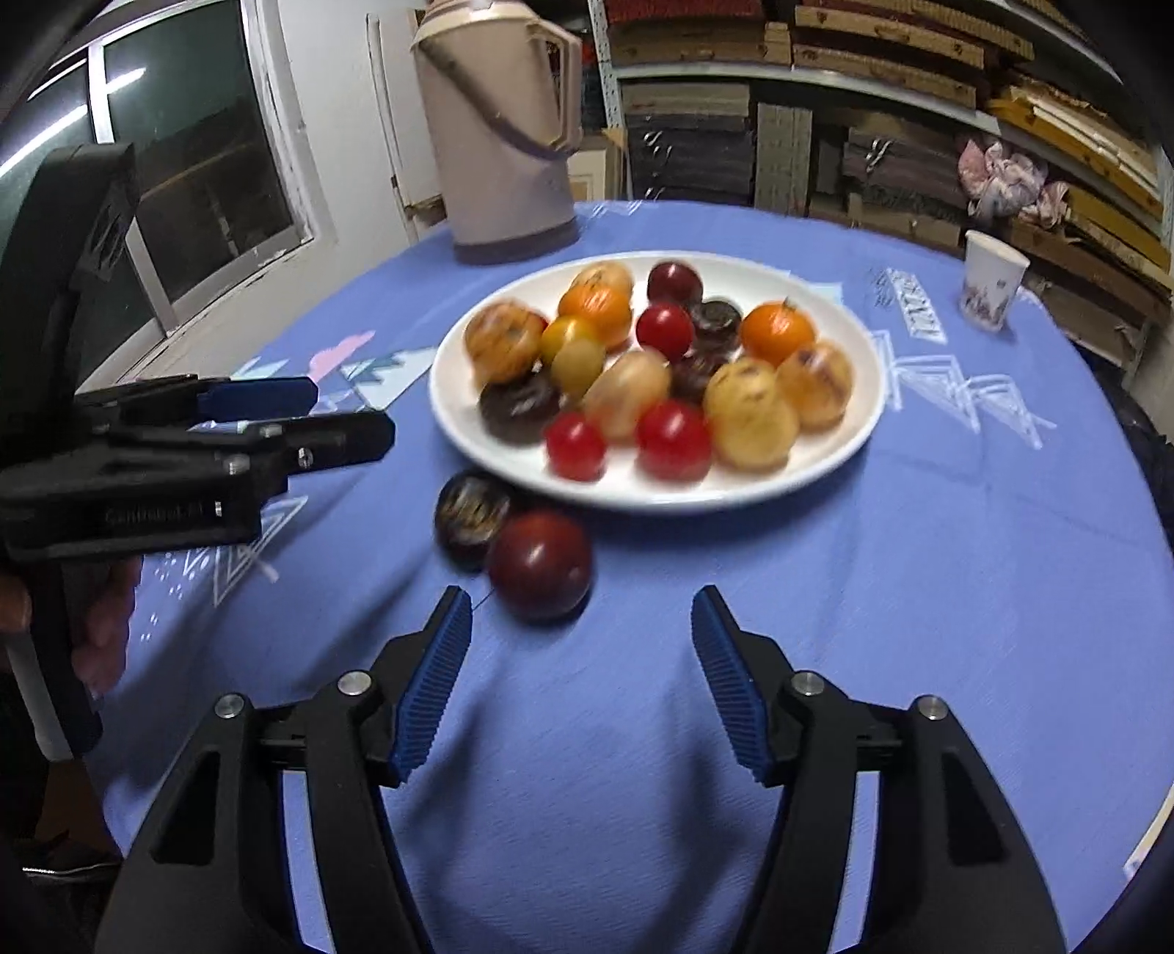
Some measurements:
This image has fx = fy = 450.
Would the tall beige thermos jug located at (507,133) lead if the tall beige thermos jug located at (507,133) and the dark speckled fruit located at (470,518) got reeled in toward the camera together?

no

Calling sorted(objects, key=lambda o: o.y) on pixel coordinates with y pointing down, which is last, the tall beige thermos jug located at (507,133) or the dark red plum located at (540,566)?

the dark red plum

